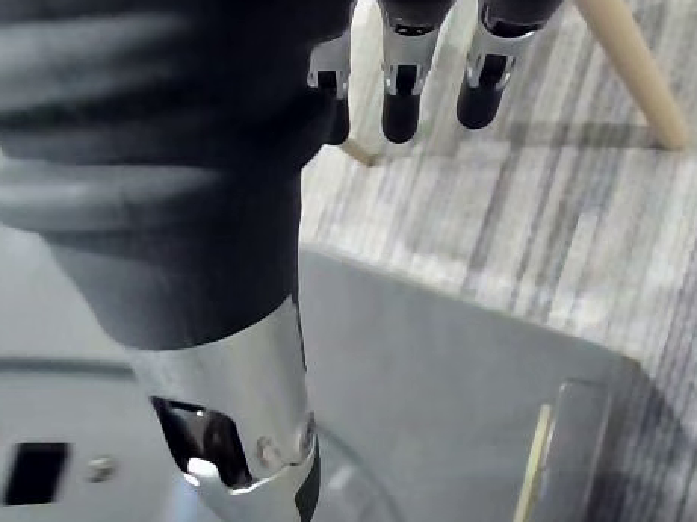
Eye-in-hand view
Q: Report the depth value at the slanted leg located at [631, 61]. I need it in cm.
A: 32.2 centimeters.
Q: What's the depth of pixel [20, 395] in this frame, in cm?
A: 10.9 centimeters.
Q: What distance separates pixel [365, 306] from the camera, in cm?
A: 18.2 centimeters.
Q: Report the depth value at pixel [582, 298]. I need it in cm.
A: 44.1 centimeters.
Q: Hey, which is nearer the camera, pixel [599, 519] or pixel [357, 456]?
A: Pixel [357, 456].
Q: How much farther into the scene does pixel [629, 268] lie than pixel [309, 380], in cm?
A: 25.1 centimeters.
